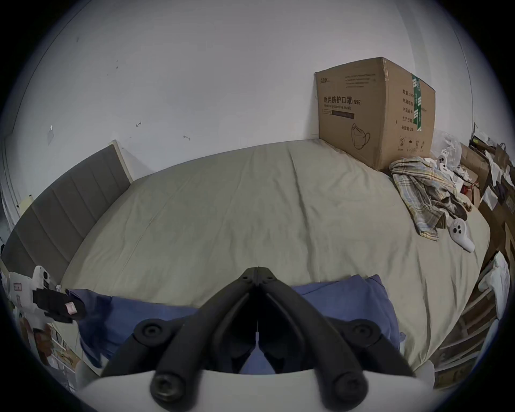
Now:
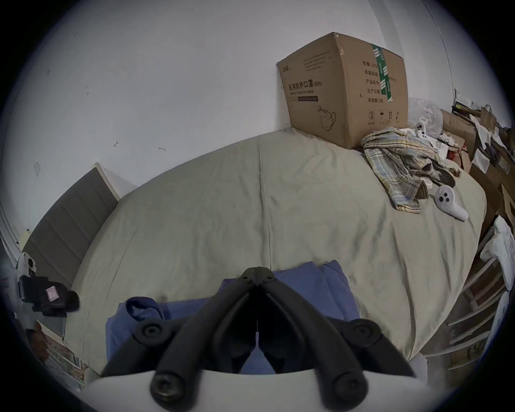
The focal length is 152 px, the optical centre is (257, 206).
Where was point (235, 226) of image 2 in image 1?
[278, 232]
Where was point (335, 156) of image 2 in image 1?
[367, 176]
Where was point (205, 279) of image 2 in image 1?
hidden
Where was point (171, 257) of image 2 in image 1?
[202, 256]
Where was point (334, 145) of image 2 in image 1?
[364, 164]
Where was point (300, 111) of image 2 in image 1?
[332, 125]
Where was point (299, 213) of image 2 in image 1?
[340, 227]
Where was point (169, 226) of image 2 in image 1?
[196, 220]
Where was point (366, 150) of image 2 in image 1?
[394, 175]
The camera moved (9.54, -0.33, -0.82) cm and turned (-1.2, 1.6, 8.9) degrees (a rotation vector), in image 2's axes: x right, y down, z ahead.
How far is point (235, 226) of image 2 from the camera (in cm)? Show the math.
Same point in image 1: (278, 232)
Lens distortion: small
Without the rotation = (278, 232) rotated by (1.2, -1.6, -8.9) degrees = (277, 225)
Parallax in x = 277 - 235 = 42 px
Pixels from centre = 277 - 257 = 20 px
Depth = (focal length × move right - pixels from centre × move ahead) / parallax = (152 × 9.54 - 20 × (-0.82)) / 42 = (1450.08 - (-16.4)) / 42 = 1466.48 / 42 = 34.9 cm
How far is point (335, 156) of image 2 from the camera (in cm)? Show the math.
Same point in image 1: (367, 176)
Lens distortion: too large to triangulate
Estimated depth ≈ 49.9 cm
